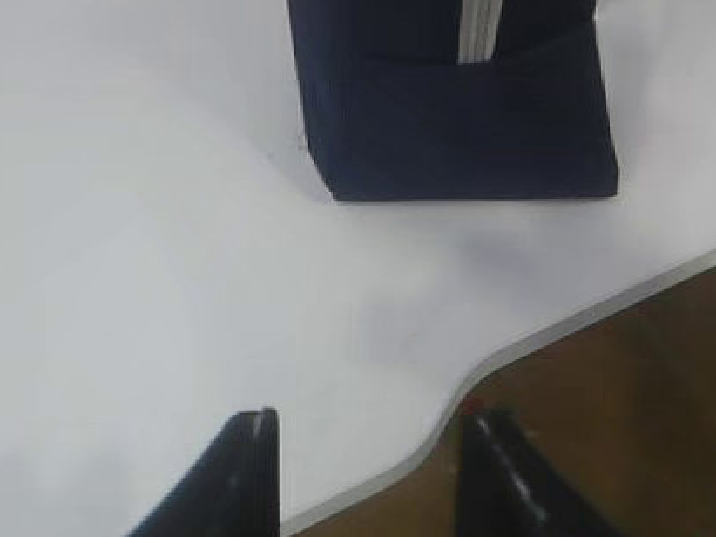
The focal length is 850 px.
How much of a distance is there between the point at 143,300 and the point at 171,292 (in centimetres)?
1.3

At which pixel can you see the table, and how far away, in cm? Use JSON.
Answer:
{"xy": [23, 206], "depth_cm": 42.8}

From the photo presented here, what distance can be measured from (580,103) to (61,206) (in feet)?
0.839

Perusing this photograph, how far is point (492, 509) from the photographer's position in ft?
0.315

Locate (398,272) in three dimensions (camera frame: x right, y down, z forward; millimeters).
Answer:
(18, 2, 387)

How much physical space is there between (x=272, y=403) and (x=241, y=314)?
4.6 centimetres

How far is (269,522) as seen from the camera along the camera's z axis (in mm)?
109

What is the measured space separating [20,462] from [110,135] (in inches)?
6.99

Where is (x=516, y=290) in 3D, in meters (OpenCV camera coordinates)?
(0.069, 0.009, 0.376)

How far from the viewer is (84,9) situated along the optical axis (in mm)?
508

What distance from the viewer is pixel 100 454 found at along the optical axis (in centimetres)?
35.3

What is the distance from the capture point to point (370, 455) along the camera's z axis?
1.122 ft

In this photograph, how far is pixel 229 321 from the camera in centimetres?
38.1

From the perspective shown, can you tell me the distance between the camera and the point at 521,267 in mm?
382

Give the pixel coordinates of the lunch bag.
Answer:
[448,32]

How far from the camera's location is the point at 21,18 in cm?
50.9
